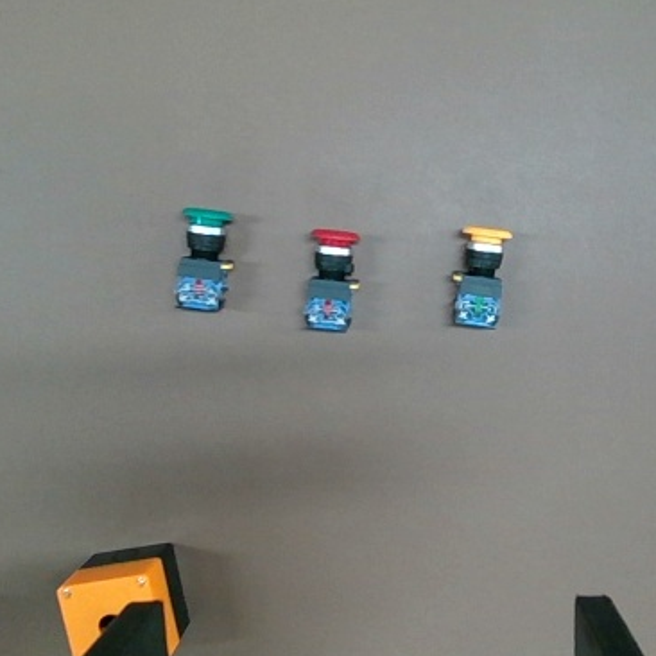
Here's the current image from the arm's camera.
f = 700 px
Query: The yellow button at pixel column 483, row 275 sits on which side of the fingers, left or right?
Result: right
Query: How should the TCP move vertically in its camera image, up or down, to point straight at the yellow button at pixel column 483, row 275?
Result: Up in the wrist-cam view.
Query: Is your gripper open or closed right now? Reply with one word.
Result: Open
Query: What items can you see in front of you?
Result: Three push-button switches and a box
Query: If we only count the gripper's forward direction, how far is the yellow button at pixel column 483, row 275 from the fingertips?
Result: Approx. 40.1 cm.
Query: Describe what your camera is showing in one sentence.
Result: Three mushroom-style push buttons with green, red and yellow caps lie in a row on a plain grey surface, with an orange and black box near the bottom left by one of the gripper's fingers.
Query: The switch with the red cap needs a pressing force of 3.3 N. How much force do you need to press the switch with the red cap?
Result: The switch with the red cap needs a pressing force of 3.3 N.
